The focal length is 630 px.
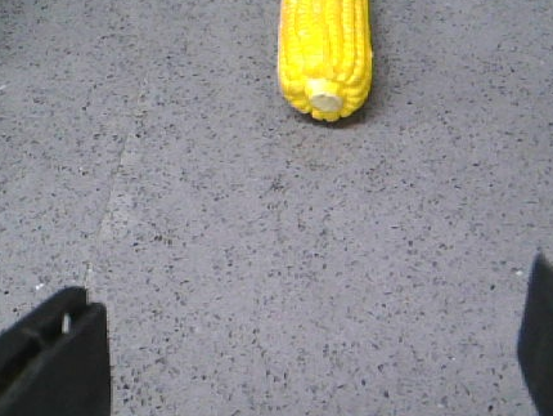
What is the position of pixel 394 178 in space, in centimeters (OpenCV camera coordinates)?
(6.1, -1.5, 32.7)

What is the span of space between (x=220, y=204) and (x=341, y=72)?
9.0cm

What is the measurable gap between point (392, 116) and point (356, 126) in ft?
0.072

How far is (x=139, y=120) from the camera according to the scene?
1.159 feet

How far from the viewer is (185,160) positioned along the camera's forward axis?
0.337m

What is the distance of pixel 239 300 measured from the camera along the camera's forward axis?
0.963 feet

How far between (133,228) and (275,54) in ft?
0.456

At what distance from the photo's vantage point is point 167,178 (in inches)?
13.05

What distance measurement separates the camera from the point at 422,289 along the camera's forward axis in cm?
29.3

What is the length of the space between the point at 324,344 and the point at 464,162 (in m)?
0.124

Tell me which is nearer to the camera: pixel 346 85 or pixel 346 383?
pixel 346 383

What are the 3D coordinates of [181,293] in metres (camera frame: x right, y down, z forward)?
(-0.043, 0.039, 0.297)

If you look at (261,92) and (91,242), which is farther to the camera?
(261,92)

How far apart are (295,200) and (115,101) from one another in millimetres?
123

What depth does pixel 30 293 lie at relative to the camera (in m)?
0.300

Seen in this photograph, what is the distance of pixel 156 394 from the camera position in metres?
0.273

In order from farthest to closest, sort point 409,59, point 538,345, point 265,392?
1. point 409,59
2. point 265,392
3. point 538,345

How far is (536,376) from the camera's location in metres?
0.111

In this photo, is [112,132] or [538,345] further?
[112,132]

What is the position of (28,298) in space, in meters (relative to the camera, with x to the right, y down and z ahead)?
(-0.112, 0.040, 0.298)

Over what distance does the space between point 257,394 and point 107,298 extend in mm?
82

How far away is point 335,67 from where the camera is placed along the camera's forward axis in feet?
1.024

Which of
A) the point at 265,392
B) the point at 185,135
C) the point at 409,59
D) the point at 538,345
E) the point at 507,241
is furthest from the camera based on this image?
the point at 409,59
